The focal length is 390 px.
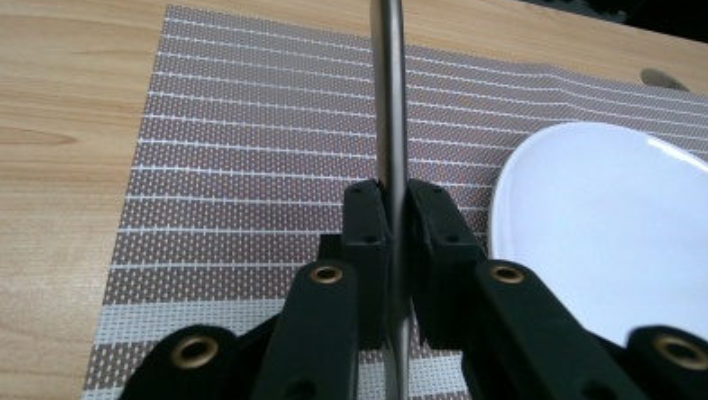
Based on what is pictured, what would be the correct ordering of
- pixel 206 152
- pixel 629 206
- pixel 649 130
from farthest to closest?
1. pixel 649 130
2. pixel 629 206
3. pixel 206 152

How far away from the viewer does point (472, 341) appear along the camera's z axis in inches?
2.92

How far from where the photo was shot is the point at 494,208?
15.3cm

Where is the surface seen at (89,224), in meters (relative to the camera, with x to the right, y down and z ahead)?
(-0.087, 0.008, 0.127)

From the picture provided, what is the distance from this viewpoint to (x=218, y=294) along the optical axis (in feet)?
0.415

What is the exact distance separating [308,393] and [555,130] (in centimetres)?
18.9

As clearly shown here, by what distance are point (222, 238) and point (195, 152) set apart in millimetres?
39

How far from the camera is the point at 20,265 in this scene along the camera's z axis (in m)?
0.115

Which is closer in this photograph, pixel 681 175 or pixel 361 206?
pixel 361 206

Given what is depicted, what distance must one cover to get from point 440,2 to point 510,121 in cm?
11.2

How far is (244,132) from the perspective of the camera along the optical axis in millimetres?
164

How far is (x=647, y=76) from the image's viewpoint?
30.0 centimetres

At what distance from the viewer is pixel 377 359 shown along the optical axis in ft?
0.397

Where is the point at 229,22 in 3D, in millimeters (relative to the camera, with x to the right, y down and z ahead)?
(-64, -92, 200)

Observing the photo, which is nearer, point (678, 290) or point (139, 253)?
point (139, 253)

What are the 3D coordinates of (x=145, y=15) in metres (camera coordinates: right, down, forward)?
(-0.101, -0.089, 0.185)

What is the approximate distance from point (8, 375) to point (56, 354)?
1.0 cm

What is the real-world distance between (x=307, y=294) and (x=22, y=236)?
0.108 m

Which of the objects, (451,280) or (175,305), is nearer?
(451,280)

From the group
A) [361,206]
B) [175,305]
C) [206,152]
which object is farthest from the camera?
[206,152]

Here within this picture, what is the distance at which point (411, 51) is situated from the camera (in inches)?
9.05

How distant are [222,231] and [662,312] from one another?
0.185 m

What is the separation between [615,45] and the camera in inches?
12.41
